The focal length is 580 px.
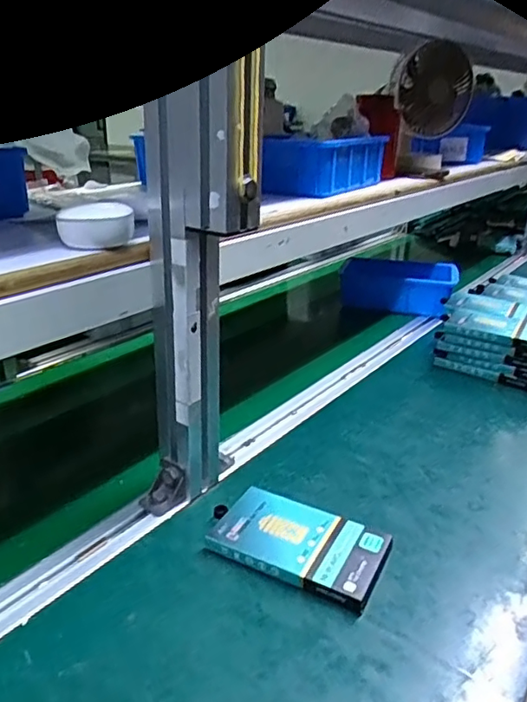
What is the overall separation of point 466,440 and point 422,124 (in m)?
0.552

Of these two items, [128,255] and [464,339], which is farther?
[464,339]

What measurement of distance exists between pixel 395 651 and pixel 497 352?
1.543ft

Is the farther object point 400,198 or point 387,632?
point 400,198

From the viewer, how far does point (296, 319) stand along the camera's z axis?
1.362 meters

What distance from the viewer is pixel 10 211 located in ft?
1.798

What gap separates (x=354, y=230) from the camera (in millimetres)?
728

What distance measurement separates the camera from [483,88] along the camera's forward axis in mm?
2563

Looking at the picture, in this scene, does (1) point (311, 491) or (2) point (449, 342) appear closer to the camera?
(1) point (311, 491)

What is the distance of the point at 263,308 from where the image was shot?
1.336 m

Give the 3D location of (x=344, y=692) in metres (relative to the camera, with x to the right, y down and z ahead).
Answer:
(0.051, 0.217, 0.365)

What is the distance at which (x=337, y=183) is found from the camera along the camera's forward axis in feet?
2.292

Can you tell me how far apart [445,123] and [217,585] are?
2.719ft

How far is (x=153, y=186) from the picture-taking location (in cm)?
43.5

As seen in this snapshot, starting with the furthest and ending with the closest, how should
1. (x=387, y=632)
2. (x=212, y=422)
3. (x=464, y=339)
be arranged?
1. (x=464, y=339)
2. (x=212, y=422)
3. (x=387, y=632)

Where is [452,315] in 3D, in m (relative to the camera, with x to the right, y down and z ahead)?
(0.266, -0.050, 0.812)

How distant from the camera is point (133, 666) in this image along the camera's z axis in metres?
0.379

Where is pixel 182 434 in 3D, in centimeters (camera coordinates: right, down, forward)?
(-7.2, 7.4, 51.1)

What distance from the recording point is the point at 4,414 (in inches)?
29.31

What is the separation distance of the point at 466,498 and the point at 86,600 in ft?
1.136

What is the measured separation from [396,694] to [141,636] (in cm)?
17.4

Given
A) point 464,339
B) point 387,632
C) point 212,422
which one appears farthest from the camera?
point 464,339

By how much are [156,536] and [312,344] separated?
94.1 cm
